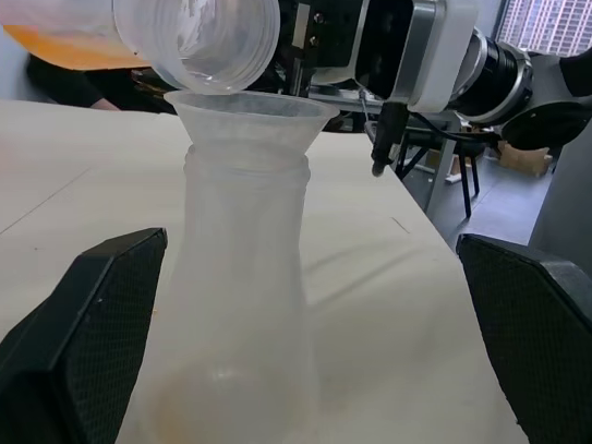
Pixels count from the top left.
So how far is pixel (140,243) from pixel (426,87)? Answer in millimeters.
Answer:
137
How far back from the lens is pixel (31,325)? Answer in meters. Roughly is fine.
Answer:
0.06
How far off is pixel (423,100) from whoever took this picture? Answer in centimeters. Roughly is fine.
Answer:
18
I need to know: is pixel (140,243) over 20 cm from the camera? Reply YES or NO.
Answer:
NO
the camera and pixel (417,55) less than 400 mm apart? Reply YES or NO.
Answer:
YES
